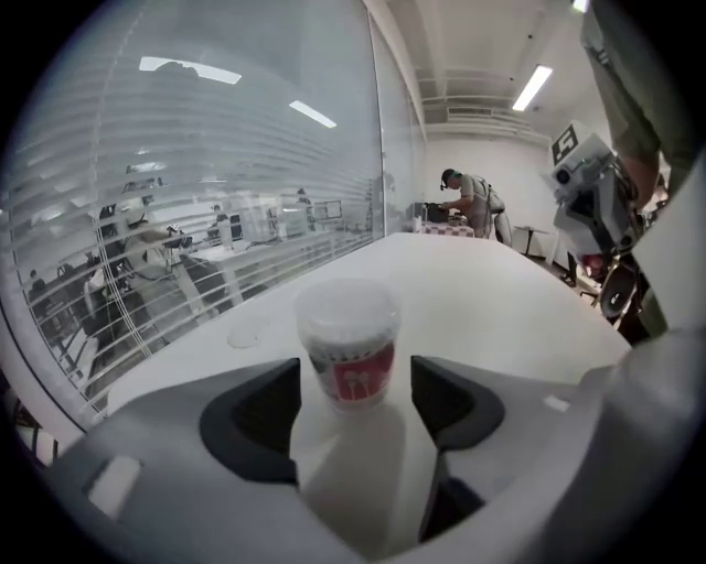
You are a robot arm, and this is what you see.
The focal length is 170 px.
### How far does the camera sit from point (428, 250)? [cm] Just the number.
55.8

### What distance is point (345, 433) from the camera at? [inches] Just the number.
3.4

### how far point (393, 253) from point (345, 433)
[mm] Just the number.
501

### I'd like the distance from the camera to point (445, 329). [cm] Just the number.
18.2

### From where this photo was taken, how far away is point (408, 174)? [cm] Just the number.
122.1

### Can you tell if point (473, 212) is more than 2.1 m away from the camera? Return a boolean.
false

